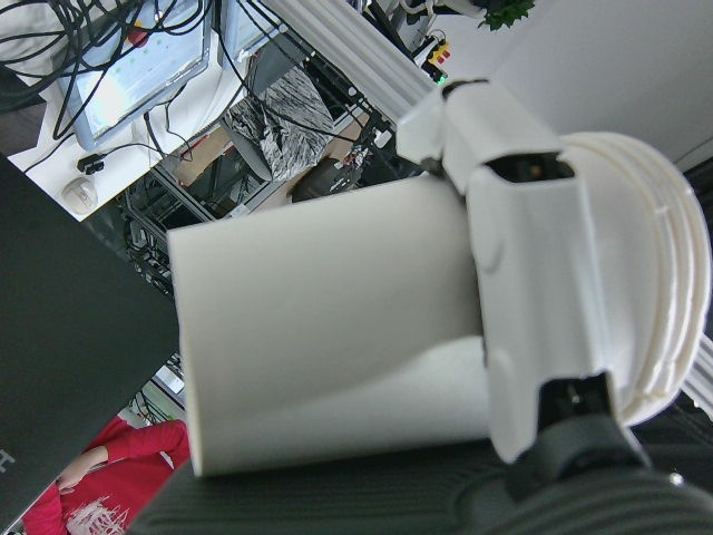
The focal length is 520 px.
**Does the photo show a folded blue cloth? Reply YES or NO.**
NO

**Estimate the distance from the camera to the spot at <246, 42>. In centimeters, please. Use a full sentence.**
From the viewpoint of this photo, the spot at <246, 42> is 106.9 centimetres away.

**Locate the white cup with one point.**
<324, 324>

